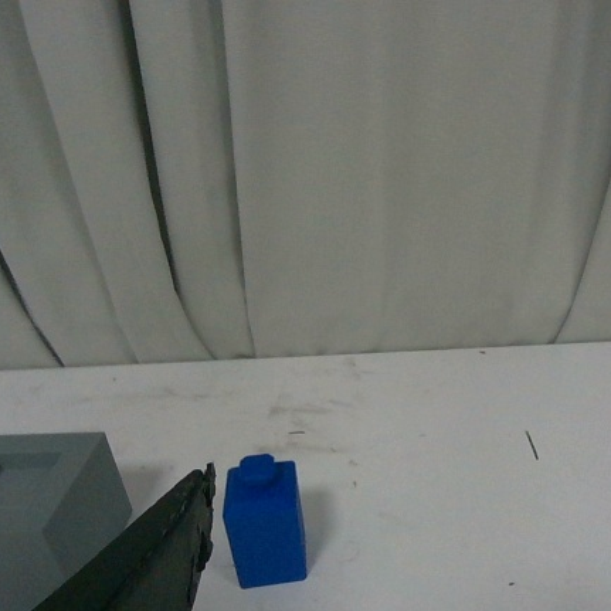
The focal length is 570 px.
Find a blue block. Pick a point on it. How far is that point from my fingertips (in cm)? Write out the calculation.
Where the fingertips would meet: at (417, 473), depth ≈ 10.0 cm
Blue block: at (267, 526), depth ≈ 34.7 cm
Ahead = object depth − fingertip depth = 34.7 − 10.0 = 24.7 cm
Right of the fingertips ≈ -7.3 cm
Down from the fingertips ≈ 8.8 cm
Distance = √(ahead² + right² + down²) = √(24.7² + (-7.3)² + 8.8²) = 27.2 cm
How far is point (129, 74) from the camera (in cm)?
44.3
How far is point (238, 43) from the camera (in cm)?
43.2
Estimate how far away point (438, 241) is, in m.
0.548
